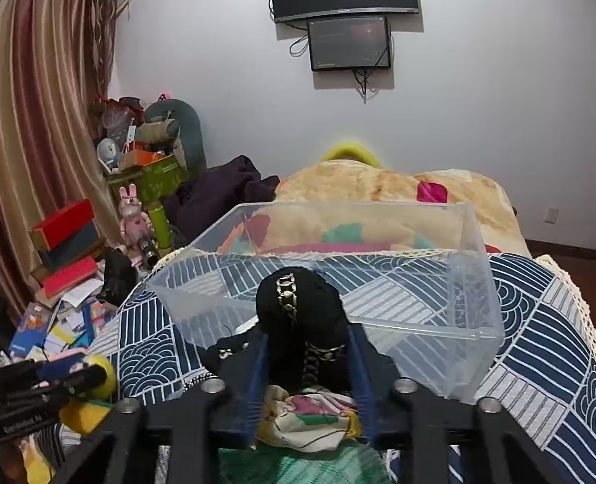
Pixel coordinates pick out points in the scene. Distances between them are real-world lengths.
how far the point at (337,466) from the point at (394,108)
~151.3 cm
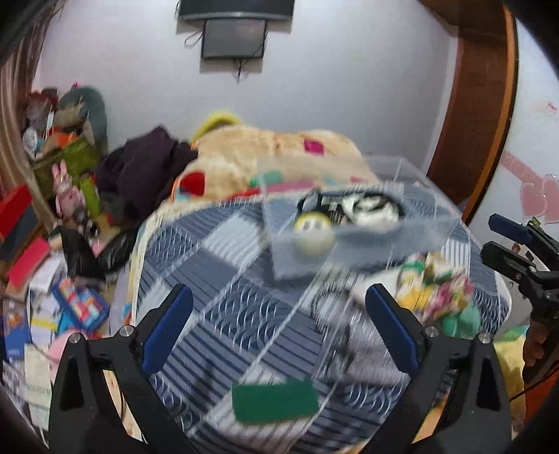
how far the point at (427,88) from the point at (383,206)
~214.6 cm
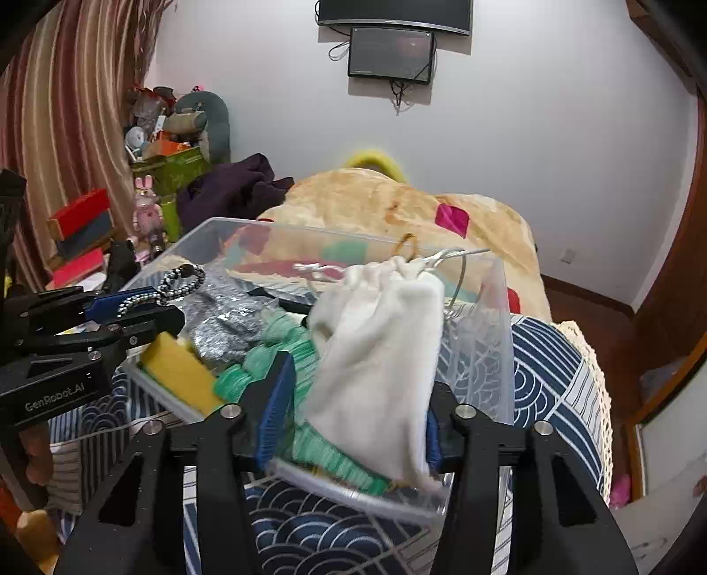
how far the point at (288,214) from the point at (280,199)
~8.0 cm
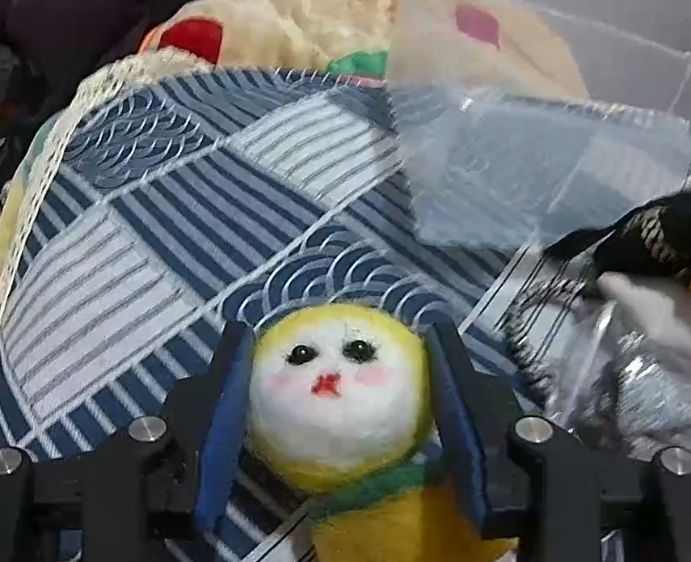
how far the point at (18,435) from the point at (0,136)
~50.0 cm
